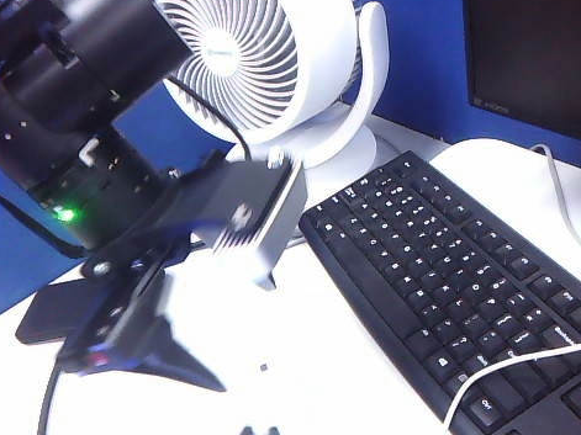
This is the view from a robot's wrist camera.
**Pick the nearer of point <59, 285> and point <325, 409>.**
Point <325, 409> is in front.

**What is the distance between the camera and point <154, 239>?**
Around 291 millimeters.

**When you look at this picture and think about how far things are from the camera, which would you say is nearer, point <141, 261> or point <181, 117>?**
Point <141, 261> is the nearer one.

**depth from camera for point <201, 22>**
Around 544 millimeters.

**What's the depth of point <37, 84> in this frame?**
About 267 millimeters from the camera.

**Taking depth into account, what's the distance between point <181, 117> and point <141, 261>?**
About 450 millimeters apart.

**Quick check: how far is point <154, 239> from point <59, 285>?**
I get 377 millimeters.

